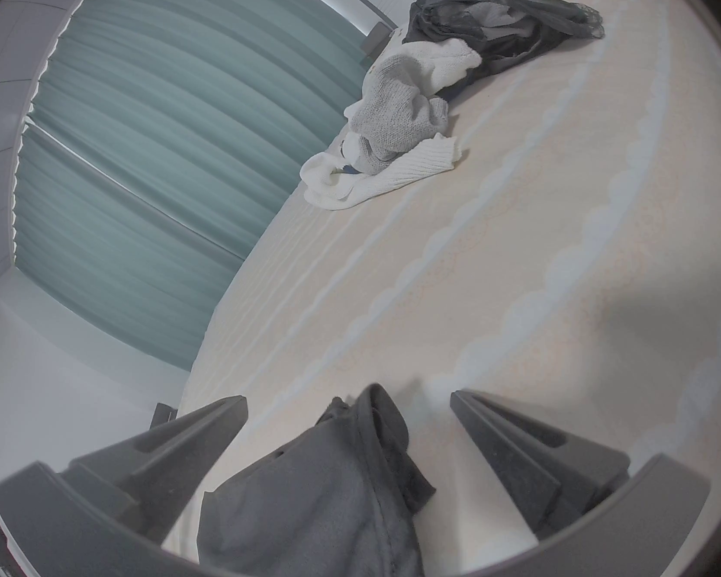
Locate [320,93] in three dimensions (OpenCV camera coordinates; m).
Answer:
(-0.220, -1.171, 1.068)

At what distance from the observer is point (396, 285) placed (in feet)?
0.53

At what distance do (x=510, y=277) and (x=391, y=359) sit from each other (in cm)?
8.0

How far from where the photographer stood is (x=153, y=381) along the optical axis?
1.63 meters

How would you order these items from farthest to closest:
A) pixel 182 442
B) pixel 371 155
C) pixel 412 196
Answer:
pixel 371 155, pixel 412 196, pixel 182 442

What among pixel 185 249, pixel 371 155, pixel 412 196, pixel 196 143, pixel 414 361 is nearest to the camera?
pixel 414 361

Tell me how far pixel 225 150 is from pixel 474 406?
5.281 ft

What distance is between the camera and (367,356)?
0.15 m

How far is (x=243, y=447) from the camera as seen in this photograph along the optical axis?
0.684ft

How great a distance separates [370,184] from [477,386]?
24.2 cm

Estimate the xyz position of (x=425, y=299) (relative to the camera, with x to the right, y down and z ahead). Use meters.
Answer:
(0.040, 0.007, 0.136)

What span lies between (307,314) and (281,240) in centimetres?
41.6

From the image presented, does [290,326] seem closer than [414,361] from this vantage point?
No

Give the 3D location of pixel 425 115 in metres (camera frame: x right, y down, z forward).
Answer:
(0.065, -0.164, 0.179)

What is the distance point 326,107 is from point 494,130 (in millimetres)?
1406

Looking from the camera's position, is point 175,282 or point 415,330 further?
point 175,282

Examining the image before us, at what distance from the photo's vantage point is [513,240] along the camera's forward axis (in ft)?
0.35

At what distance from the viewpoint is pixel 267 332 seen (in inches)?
12.50

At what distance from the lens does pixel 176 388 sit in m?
1.78

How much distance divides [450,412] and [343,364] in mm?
88

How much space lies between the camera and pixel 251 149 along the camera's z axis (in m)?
1.14

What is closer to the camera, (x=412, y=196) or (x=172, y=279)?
(x=412, y=196)

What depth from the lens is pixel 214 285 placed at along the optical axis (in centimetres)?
158.0
